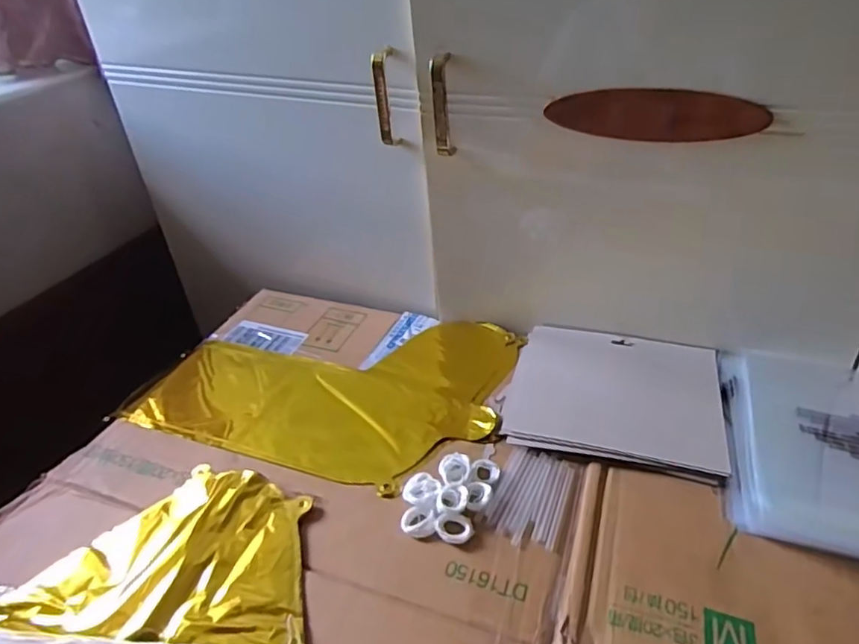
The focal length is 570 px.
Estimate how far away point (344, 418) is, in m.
0.614
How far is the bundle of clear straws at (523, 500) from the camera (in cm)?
48.8
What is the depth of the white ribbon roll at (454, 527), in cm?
46.0
